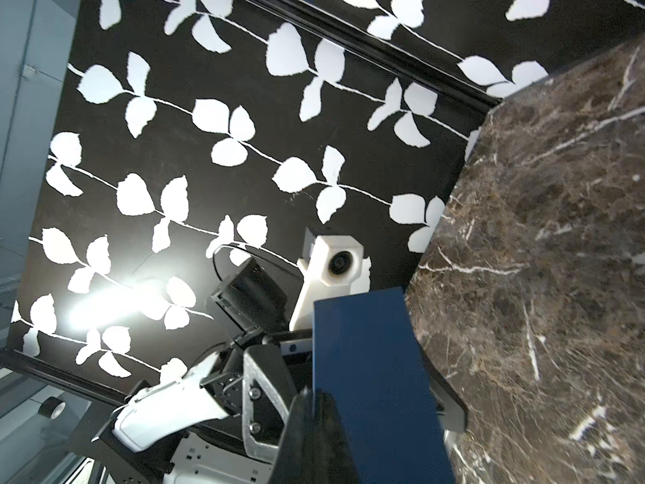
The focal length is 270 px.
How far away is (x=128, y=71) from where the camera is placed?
2.033 ft

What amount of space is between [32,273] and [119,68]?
542mm

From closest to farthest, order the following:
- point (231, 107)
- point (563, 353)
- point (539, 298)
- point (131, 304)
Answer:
1. point (563, 353)
2. point (539, 298)
3. point (231, 107)
4. point (131, 304)

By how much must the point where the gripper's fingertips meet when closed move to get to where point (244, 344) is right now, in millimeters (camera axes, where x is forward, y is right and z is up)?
(166, -73, -41)

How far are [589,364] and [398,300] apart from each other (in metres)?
0.28

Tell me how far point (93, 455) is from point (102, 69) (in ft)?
2.39

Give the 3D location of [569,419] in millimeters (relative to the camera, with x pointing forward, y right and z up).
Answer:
(255, 226, -152)

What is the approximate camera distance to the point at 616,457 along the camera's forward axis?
0.22 metres

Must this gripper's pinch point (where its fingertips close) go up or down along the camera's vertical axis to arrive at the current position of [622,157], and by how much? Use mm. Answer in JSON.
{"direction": "up", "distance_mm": 137}

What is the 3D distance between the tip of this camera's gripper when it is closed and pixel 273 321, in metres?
0.19

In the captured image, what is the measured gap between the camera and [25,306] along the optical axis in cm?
68.8

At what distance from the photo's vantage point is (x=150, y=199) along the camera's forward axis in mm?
663

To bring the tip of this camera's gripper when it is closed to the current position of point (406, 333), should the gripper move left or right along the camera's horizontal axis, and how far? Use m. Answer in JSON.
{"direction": "right", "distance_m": 0.035}

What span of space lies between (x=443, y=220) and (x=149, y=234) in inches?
28.21

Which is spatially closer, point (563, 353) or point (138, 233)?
point (563, 353)

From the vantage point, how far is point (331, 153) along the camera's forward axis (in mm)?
664

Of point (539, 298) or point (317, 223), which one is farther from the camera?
point (317, 223)

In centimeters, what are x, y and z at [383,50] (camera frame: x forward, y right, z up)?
(61.8, 13.3, 39.6)

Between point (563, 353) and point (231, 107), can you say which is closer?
point (563, 353)

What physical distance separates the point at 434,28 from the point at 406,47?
84 mm

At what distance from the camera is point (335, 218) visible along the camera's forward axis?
0.69 meters

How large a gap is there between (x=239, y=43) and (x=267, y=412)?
2.325 ft

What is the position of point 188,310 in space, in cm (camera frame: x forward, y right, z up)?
(71.0, -36.3, -17.2)

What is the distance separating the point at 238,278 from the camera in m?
0.28

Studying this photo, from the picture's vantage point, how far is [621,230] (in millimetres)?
278

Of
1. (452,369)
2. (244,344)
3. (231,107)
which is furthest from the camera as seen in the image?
(231,107)

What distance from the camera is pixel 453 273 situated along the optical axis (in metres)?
0.51
